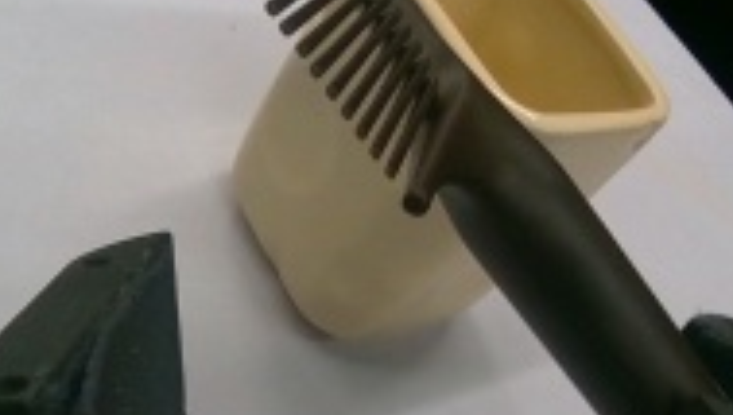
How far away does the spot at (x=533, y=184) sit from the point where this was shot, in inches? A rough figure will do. 5
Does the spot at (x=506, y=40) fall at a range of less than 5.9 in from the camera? no
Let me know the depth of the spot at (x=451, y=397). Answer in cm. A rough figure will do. 29
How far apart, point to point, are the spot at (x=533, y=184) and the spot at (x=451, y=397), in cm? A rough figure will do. 18
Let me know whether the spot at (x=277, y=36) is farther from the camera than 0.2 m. yes
